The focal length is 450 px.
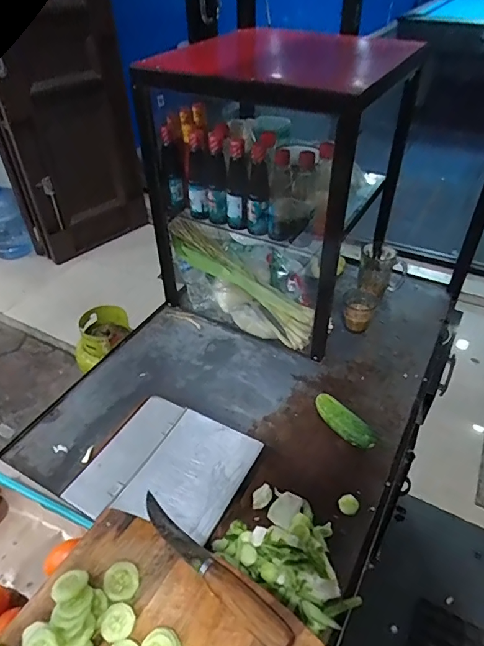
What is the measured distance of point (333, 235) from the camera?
756 millimetres

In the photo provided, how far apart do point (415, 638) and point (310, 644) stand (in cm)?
107.9

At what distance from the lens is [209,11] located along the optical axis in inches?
87.80

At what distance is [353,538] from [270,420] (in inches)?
9.17

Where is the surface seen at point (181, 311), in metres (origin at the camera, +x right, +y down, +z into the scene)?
(-0.139, -0.026, 1.037)

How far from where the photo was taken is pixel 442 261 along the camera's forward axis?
2486 mm

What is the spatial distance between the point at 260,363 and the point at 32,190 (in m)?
2.006

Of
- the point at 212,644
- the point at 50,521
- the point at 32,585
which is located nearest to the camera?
the point at 212,644

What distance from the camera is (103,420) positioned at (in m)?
0.806

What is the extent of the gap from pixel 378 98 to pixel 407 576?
4.309 feet

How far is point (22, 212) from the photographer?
258.4 centimetres

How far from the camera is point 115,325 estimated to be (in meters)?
1.788

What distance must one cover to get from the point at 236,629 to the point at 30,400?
1.875 m

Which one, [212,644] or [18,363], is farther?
[18,363]

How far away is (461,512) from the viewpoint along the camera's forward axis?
1536mm

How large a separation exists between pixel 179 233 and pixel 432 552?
1.250 metres

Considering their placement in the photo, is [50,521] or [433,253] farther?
[433,253]

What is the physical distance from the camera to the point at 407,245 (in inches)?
100.15

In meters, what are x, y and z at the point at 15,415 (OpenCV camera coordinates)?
(-0.972, 0.399, 1.938)

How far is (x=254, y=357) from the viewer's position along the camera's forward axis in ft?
3.031

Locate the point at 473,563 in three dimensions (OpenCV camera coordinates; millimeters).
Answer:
(709, 735, 1382)

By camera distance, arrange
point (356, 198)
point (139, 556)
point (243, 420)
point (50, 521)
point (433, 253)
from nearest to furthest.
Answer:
point (139, 556)
point (50, 521)
point (243, 420)
point (356, 198)
point (433, 253)
